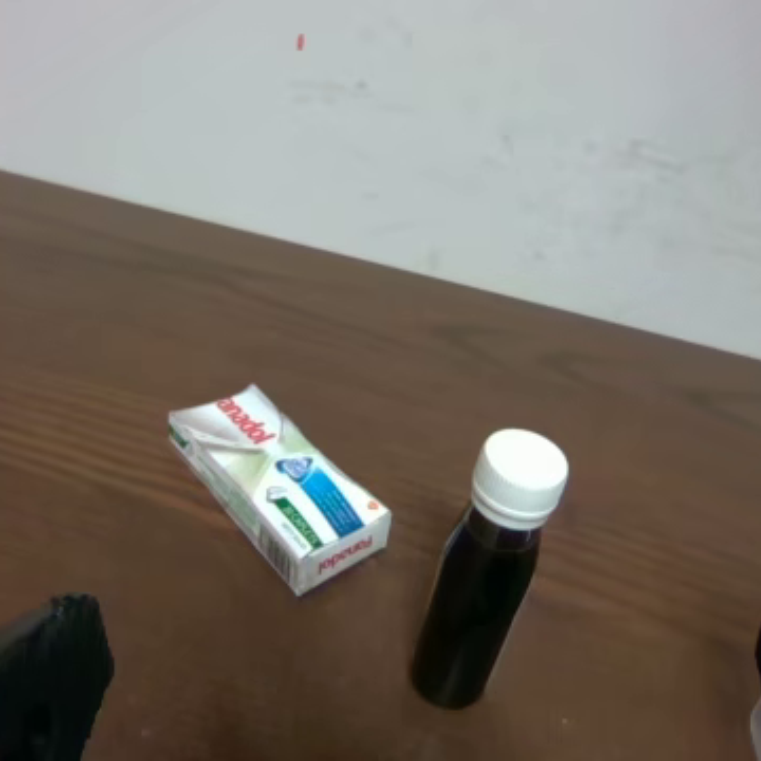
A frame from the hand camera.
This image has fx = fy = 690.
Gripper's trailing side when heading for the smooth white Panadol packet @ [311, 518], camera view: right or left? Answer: Right.
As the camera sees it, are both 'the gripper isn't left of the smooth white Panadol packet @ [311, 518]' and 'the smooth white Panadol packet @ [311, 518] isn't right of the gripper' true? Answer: Yes.
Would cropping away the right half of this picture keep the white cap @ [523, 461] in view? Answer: No.
